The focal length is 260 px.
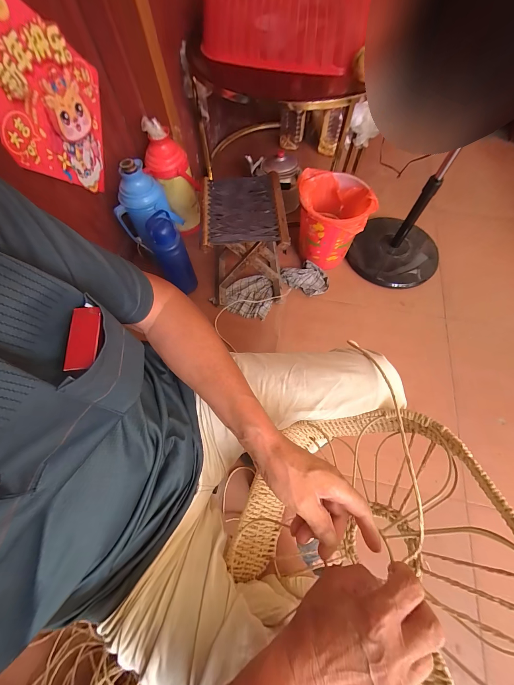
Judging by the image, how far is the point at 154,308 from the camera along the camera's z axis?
1.106 ft

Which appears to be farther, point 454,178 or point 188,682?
point 454,178

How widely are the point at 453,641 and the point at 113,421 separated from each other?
914 mm

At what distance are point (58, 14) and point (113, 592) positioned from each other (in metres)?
1.169

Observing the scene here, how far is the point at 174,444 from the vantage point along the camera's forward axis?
0.349 m

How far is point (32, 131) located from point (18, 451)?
78.7cm

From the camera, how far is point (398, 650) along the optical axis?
0.731ft

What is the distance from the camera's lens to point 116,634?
0.317 metres

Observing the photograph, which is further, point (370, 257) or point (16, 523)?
point (370, 257)

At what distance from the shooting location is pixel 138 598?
12.76 inches

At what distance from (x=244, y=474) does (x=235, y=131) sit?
67.23 inches

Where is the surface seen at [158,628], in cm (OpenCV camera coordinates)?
(-11.5, 33.4, 30.5)

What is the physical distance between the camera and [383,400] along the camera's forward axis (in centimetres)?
36.8

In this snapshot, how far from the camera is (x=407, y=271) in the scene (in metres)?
1.174

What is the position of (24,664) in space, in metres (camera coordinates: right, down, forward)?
(-0.536, 0.741, 0.601)

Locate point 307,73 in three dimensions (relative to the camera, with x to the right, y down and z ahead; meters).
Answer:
(0.156, -0.828, 0.804)

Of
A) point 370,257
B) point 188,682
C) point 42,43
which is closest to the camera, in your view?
point 188,682

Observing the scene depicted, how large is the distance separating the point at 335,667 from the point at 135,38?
1224 millimetres

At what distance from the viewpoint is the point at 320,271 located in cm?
104.6

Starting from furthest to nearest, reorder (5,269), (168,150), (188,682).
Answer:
(168,150) > (188,682) > (5,269)

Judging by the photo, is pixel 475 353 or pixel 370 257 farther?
pixel 370 257

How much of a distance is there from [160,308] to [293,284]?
75.2 centimetres

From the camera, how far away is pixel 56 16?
2.048 feet
